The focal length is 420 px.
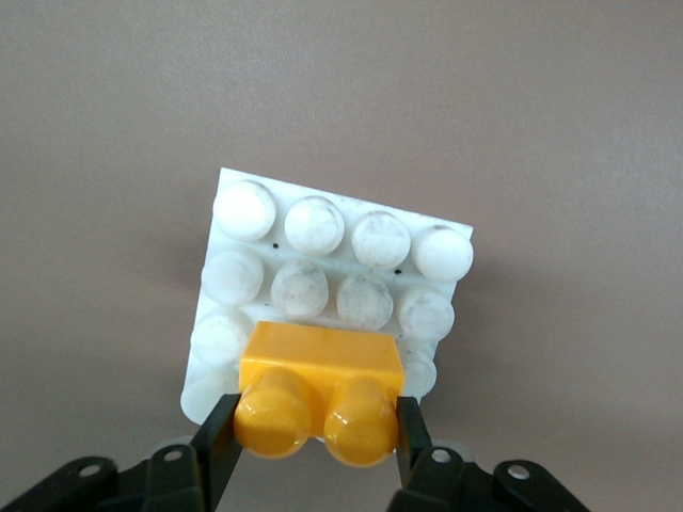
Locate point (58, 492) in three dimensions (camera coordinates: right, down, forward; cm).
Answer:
(-6.9, 5.6, 9.8)

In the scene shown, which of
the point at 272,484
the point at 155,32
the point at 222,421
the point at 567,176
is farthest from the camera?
the point at 272,484

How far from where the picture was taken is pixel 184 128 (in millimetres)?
193

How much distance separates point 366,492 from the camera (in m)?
0.25

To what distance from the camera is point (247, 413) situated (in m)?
0.14

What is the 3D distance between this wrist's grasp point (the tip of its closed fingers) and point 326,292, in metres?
0.05

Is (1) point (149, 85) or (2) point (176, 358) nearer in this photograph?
(1) point (149, 85)

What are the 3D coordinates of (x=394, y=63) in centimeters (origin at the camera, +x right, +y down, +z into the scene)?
(2.4, -9.4, 19.6)

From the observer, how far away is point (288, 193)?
19.1 centimetres

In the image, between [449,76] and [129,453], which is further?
[129,453]

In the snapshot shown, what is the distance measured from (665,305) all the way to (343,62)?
0.751ft

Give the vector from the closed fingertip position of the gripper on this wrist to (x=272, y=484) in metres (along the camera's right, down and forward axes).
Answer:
(-0.032, 0.070, 0.079)

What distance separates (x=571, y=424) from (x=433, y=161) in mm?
185

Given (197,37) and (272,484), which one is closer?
(197,37)

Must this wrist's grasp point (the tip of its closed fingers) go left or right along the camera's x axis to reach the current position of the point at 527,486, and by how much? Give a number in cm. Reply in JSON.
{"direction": "right", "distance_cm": 5.4}

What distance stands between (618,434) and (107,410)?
306 millimetres

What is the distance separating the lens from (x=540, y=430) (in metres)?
0.25

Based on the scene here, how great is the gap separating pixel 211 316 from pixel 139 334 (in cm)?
5.3

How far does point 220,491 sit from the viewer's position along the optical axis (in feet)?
0.44

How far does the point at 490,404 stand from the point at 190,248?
192mm

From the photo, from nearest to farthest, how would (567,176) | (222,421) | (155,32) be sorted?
(222,421), (155,32), (567,176)

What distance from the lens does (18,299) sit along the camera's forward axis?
0.670 feet

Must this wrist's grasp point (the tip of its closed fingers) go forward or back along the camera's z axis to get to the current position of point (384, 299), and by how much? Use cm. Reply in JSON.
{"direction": "forward", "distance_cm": 2.3}

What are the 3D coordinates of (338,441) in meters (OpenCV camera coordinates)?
(-0.002, 0.060, 0.138)

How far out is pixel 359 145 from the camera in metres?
0.20

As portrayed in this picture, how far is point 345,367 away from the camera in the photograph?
15.2 centimetres

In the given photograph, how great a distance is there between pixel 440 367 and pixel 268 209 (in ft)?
0.44
